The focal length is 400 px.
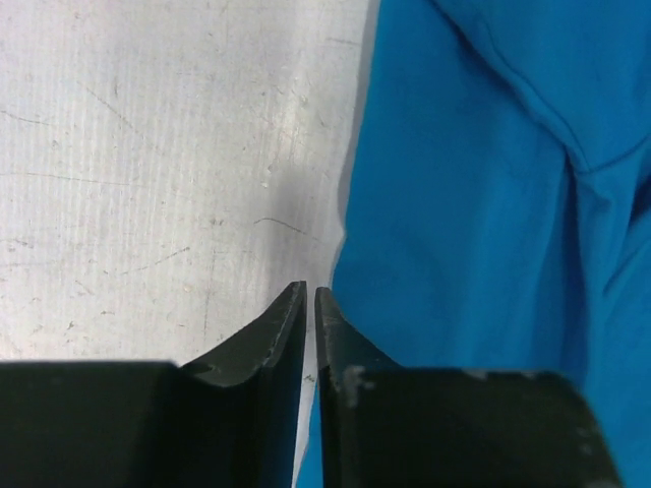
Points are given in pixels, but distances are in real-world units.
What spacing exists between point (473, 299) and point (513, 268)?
19mm

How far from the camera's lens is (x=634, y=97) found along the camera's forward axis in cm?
13.1

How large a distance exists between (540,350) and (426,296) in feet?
0.18

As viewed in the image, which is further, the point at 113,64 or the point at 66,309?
the point at 66,309

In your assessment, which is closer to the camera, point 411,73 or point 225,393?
point 225,393

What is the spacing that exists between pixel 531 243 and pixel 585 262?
20mm

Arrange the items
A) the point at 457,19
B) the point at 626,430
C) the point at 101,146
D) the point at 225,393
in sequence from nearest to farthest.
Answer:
the point at 225,393 → the point at 457,19 → the point at 101,146 → the point at 626,430

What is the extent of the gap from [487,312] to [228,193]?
0.11 m

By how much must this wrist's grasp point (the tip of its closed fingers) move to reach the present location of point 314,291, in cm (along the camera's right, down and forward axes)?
(0.2, 0.0, 1.3)

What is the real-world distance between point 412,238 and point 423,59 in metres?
0.06

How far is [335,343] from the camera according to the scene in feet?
0.30

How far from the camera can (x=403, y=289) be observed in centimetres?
15.8

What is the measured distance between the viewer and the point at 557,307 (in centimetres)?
15.7

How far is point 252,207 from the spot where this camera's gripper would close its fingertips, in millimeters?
40

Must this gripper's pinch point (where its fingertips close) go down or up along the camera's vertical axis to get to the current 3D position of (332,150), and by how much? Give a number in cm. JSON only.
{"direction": "up", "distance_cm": 5.3}

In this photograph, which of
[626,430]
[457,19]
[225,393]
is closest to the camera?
[225,393]

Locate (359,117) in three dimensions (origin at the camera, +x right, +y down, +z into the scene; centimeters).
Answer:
(1.3, -4.7, 14.3)

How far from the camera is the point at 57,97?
0.14 meters

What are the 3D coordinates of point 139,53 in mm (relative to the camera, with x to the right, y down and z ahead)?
(-65, -69, 140)

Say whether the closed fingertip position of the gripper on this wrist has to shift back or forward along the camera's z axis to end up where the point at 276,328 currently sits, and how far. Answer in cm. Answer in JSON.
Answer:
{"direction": "back", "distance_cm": 5.0}

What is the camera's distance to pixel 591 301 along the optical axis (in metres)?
0.15

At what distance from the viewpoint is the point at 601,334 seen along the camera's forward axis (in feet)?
0.51

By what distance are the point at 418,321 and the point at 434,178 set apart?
5.7 centimetres

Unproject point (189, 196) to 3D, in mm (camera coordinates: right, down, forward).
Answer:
(-51, -20, 153)

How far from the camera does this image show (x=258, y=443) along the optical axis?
6.9cm

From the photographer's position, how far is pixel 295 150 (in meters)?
0.15
